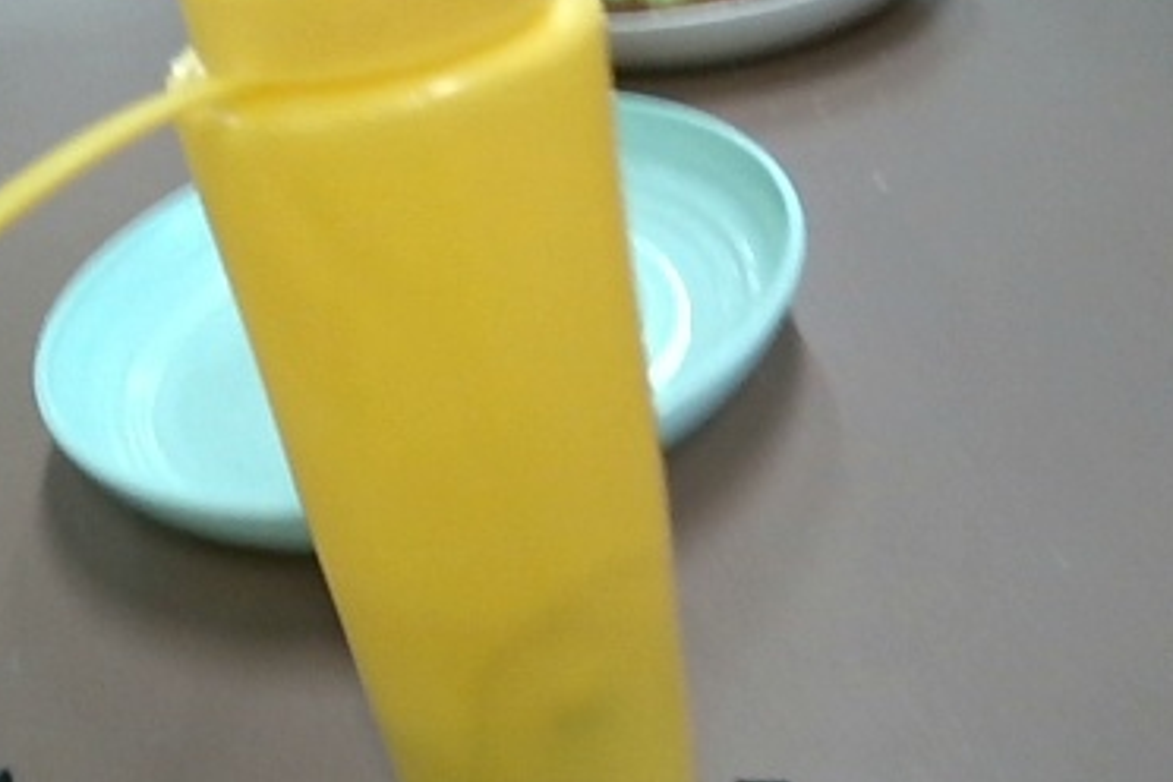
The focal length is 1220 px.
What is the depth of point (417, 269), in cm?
11.9
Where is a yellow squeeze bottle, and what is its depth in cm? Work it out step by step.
Pixel: (436, 370)
Opposite edges: (233, 287), (627, 234)
Size in the image = √((627 - 233)² + (287 - 234)²) = 398 px
Actual size ≈ 4.3 cm
Distance from the camera = focal length × actual size / size in the image = 1220 × 4.3 / 398 = 13.2 cm
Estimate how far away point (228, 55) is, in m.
0.112
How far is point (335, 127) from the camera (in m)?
0.111
